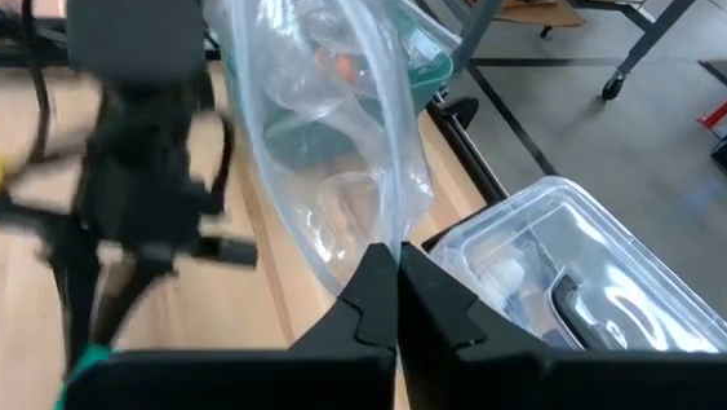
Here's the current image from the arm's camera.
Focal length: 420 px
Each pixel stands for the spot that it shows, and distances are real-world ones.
direct distance the spot at pixel (692, 80)–the spot at pixel (295, 289)	325.9 cm
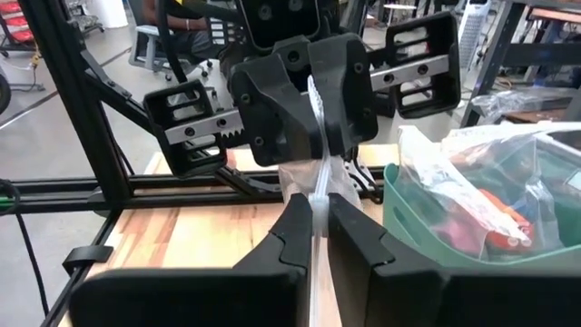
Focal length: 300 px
direct distance the spot at pixel (557, 297)–the spot at pixel (132, 250)	49.1 cm
